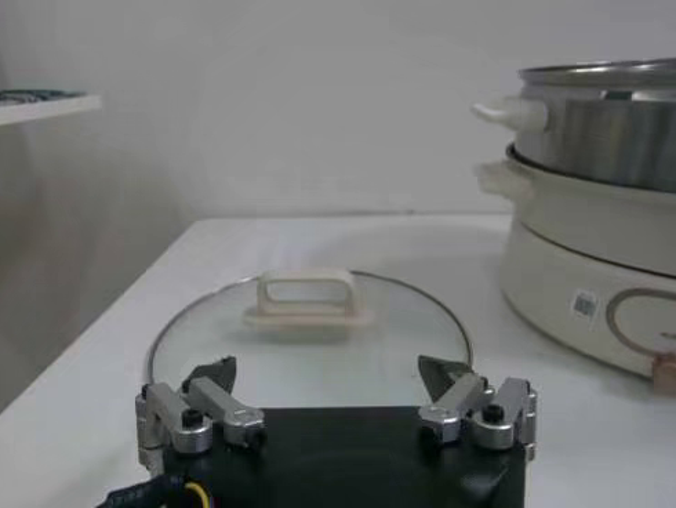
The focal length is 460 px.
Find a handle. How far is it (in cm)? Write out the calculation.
Position in the image: (519, 113)
Opposite edges: (475, 114), (548, 114)
Size in the image = 548 - 475 = 73 px
Physical size: about 5.9 cm
Depth = focal length * physical size / size in the image = 460 * 5.9 / 73 = 37.2 cm
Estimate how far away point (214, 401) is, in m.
0.170
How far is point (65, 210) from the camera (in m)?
0.812
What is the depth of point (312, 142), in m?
0.720
